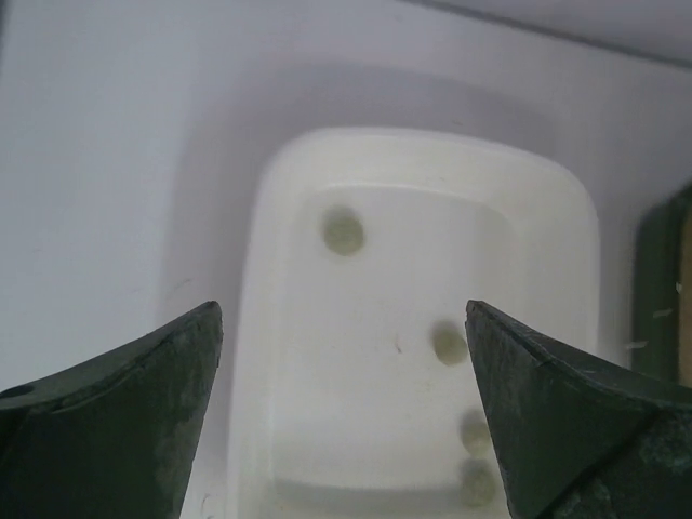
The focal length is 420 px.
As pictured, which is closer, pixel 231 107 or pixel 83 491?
pixel 83 491

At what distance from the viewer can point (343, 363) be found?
0.384 meters

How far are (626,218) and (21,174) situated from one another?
571mm

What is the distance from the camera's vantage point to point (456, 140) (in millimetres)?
329

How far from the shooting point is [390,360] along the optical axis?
39.1 cm

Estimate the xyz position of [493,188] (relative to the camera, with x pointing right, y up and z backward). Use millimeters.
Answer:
(133, 66, -387)

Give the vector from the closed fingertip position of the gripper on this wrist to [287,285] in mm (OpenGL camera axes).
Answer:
(-53, -4, -229)

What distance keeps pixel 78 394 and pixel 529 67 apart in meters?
0.472

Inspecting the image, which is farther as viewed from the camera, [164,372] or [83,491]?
[164,372]

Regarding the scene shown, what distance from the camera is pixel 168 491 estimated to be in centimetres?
10.5

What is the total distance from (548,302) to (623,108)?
23.0 centimetres

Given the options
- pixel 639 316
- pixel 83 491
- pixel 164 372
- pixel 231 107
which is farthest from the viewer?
pixel 639 316

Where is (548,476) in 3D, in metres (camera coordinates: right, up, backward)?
(0.043, -0.046, -0.089)

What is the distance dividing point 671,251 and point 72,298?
0.527 meters

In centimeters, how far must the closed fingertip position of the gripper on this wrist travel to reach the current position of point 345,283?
23.7

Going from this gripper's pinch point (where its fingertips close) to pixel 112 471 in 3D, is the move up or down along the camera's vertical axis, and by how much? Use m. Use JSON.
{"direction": "down", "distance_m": 0.023}

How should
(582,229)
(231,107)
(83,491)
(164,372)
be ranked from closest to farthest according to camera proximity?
(83,491)
(164,372)
(582,229)
(231,107)

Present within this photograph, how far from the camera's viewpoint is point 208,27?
0.378 m

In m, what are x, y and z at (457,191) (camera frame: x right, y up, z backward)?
(0.103, 0.065, -0.399)

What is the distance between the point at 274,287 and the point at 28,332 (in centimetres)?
20.7

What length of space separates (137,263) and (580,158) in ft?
1.433

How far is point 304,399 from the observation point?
37.8 centimetres

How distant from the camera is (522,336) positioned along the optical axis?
0.107 m

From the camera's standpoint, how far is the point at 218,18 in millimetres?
380

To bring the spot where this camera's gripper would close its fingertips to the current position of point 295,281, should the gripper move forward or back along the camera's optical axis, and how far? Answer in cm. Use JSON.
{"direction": "forward", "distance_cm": 23.0}

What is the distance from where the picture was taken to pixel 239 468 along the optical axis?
0.299 m
